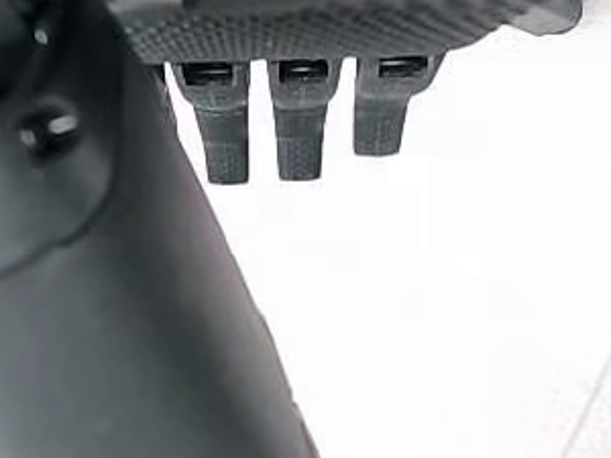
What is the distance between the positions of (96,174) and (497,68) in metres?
0.499

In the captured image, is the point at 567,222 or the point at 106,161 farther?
the point at 567,222

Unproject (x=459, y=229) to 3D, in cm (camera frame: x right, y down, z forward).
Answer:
(12.5, -0.1, 53.2)

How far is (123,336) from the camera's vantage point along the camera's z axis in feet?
0.187

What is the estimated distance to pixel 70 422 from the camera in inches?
2.29

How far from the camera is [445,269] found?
1.774ft

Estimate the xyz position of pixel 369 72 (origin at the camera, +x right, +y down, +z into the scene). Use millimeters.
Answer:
(12, -30, 122)

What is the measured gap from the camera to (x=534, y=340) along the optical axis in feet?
1.630

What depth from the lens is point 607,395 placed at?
46.8 cm

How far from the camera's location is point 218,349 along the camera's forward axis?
64 millimetres

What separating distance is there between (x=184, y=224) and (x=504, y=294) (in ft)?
1.582

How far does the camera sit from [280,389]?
75 mm

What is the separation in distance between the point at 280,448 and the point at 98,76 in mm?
47

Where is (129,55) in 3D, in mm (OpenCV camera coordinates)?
(-17, -17, 59)

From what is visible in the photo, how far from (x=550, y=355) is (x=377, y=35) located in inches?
18.04

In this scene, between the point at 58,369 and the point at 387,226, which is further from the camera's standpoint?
the point at 387,226

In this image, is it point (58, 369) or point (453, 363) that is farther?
point (453, 363)

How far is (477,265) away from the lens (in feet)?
1.714

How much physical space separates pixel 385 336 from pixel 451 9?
528 millimetres

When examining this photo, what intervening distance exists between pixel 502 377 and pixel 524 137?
0.619ft

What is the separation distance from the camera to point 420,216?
553 millimetres
